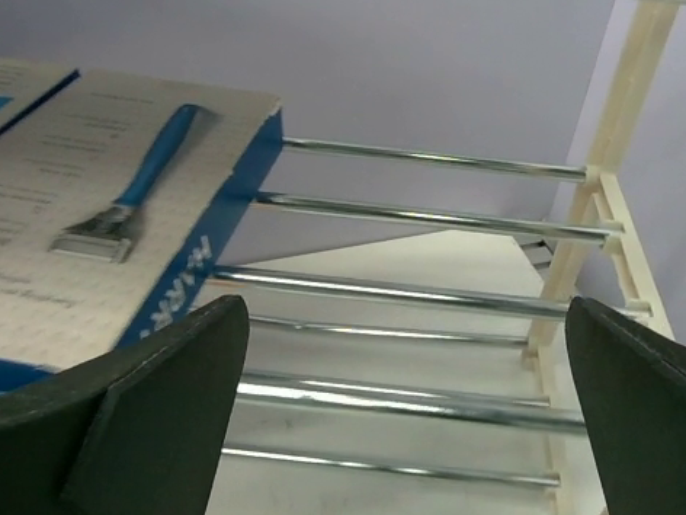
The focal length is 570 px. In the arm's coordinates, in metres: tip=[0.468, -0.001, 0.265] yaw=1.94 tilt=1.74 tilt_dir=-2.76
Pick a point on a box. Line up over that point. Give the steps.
Box: at (34, 310)
Spot straight below the gripper: (388, 401)
Offset right in the image: about -0.119 m
Offset up in the image: about 0.025 m
Image right, in the arm's axes = (cos(yaw), sin(yaw)) = (cos(1.94), sin(1.94)) = (-0.361, 0.933)
Image up, in the arm's axes = (-sin(yaw), cos(yaw)) = (-0.933, -0.361)
Move = offset right * image right + offset up * image up = -0.119 * (-0.361, 0.933) + 0.025 * (-0.933, -0.361) = (0.020, -0.120) m
Target = tip + move = (0.468, -0.001) + (0.020, -0.120) = (0.488, -0.121) m
Distance to move = sqrt(0.020^2 + (-0.120)^2) = 0.122 m
Lined up already (within 0.02 m)? 0.122 >= 0.02, so no
